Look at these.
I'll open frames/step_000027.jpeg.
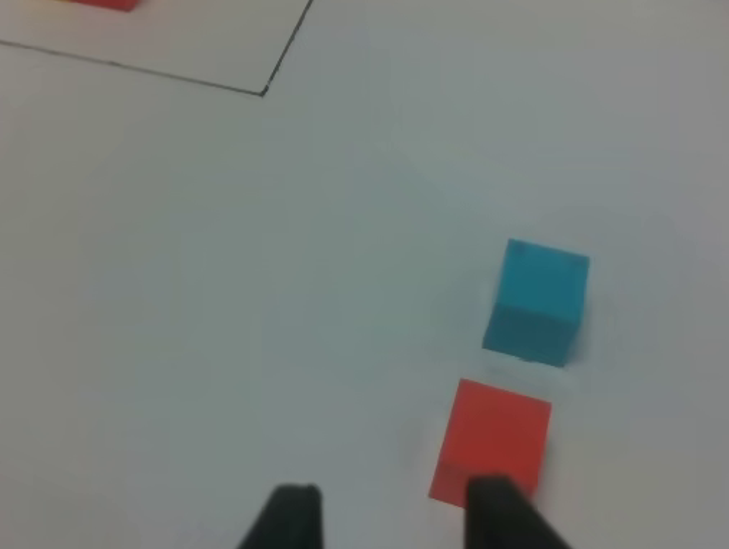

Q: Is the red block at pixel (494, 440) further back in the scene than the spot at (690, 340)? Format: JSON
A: {"result": false}
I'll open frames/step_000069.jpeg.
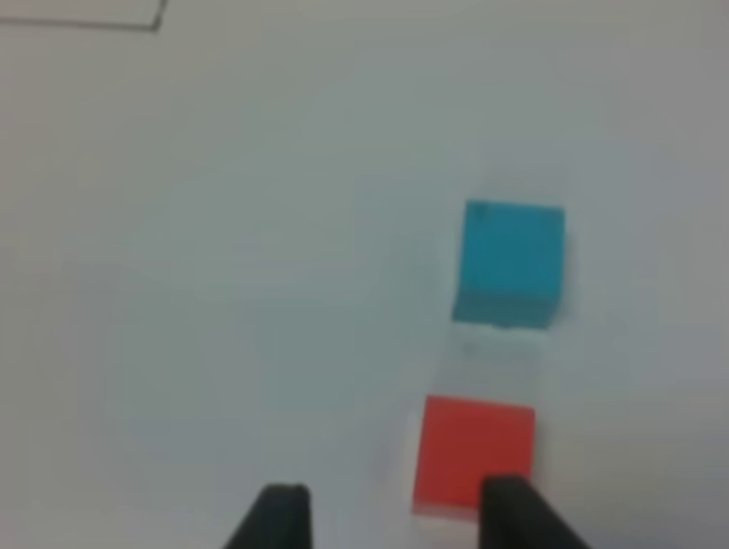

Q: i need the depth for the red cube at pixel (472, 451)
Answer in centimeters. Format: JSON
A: {"result_cm": 30.6}
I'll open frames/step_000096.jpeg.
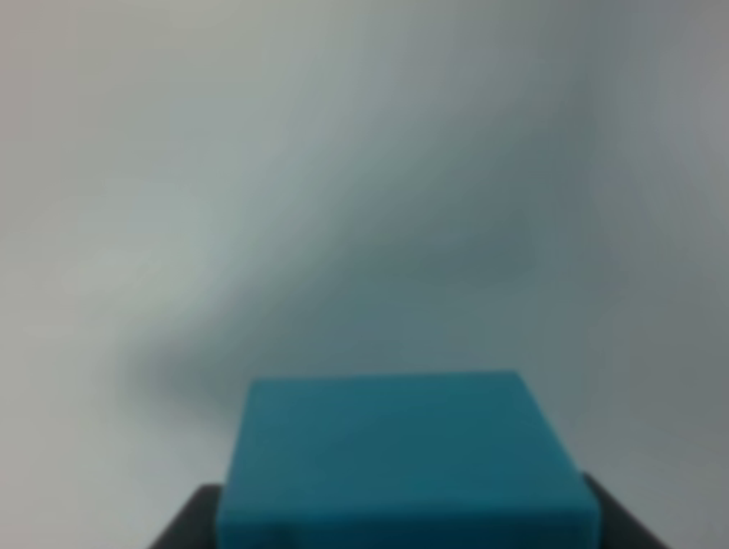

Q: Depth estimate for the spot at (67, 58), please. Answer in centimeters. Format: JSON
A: {"result_cm": 16.5}
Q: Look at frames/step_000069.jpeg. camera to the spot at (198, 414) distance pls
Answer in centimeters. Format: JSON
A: {"result_cm": 35.0}
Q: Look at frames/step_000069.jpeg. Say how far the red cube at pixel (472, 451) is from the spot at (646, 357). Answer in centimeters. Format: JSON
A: {"result_cm": 9.9}
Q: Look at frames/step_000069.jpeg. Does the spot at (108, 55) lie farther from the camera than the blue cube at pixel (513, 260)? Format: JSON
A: {"result": true}
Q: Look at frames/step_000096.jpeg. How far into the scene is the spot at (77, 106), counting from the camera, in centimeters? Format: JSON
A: {"result_cm": 16.6}
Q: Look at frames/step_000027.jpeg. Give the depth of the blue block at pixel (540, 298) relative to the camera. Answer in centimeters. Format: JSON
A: {"result_cm": 40.3}
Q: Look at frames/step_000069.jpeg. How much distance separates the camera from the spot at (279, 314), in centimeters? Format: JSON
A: {"result_cm": 36.8}
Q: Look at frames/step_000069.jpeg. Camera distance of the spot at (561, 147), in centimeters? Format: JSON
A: {"result_cm": 40.5}
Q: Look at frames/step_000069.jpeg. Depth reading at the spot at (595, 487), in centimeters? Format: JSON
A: {"result_cm": 33.8}
